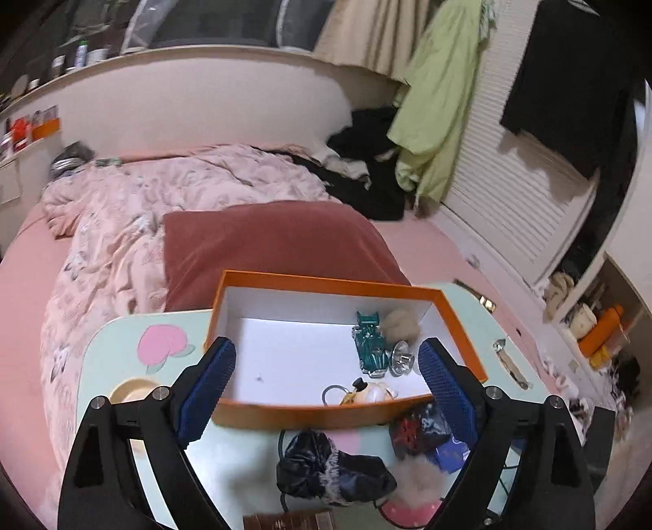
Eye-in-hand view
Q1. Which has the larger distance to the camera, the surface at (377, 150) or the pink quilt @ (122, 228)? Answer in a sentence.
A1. I think the surface at (377, 150).

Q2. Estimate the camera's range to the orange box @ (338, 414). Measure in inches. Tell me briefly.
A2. Somewhere near 6.3 inches.

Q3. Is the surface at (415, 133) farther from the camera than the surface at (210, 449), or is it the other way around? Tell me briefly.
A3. Probably the surface at (415, 133).

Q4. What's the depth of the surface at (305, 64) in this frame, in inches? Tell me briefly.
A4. Somewhere near 36.4 inches.

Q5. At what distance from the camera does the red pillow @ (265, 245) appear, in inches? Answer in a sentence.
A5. It's 12.5 inches away.

